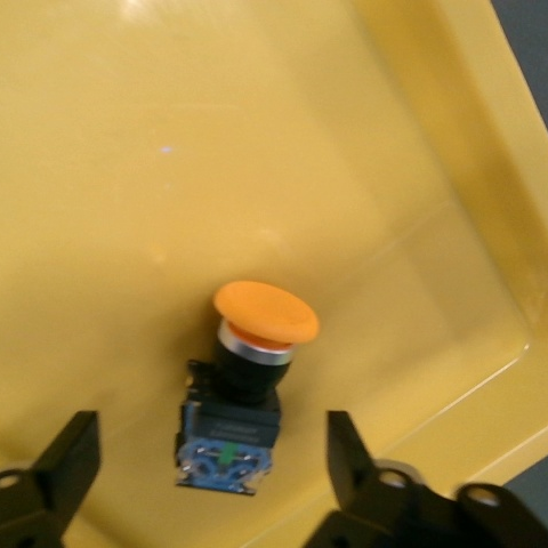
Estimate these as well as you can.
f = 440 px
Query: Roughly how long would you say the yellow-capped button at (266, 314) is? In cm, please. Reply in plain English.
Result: Roughly 3.9 cm at its longest.
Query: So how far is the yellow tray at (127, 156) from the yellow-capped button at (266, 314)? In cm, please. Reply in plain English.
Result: Roughly 7.5 cm in a straight line.
